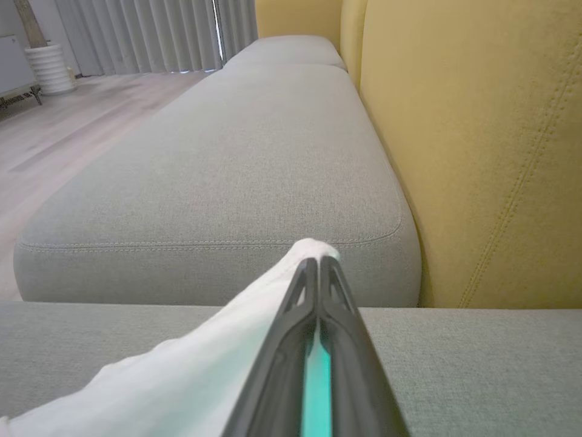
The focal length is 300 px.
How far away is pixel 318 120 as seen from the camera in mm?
619

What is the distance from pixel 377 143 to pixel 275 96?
0.32 m

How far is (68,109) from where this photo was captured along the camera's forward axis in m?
2.36

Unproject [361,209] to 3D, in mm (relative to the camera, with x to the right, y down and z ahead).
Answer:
(91, -12, 381)

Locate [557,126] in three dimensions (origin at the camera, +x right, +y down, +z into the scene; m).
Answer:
(0.201, -0.070, 0.211)

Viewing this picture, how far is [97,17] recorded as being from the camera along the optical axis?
315.1cm

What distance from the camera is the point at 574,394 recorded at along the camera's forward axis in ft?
0.50

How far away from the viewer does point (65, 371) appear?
0.20 m

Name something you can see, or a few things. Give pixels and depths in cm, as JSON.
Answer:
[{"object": "seat", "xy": [218, 157], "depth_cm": 47.9}]

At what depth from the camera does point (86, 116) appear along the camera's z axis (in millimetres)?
2172

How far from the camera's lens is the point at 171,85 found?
2847 mm

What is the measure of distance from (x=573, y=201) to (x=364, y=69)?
3.110 ft

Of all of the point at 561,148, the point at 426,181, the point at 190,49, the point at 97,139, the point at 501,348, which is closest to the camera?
the point at 501,348

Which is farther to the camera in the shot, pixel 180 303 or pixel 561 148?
pixel 180 303

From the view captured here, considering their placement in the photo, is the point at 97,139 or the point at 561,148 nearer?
the point at 561,148

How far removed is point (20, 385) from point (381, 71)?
2.726ft

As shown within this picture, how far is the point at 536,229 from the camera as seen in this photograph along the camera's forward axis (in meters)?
0.25

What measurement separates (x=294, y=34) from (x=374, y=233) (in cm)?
234.1
